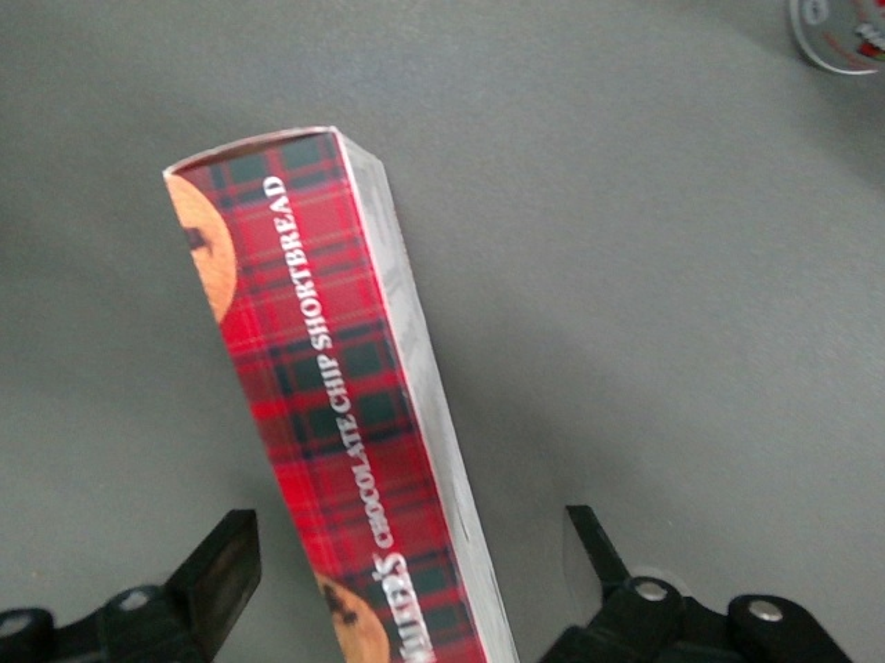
Wrist image vertical direction from the gripper axis for the long red tartan box at column 325, row 375: up
the long red tartan box at column 325, row 375 offset from gripper (L/R): 1.7 cm left
